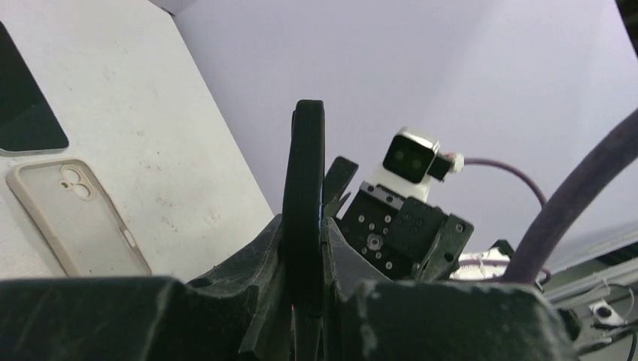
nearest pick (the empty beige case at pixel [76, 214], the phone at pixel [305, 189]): The phone
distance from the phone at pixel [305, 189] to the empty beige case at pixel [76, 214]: 12.0 inches
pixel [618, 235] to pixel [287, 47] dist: 36.9 inches
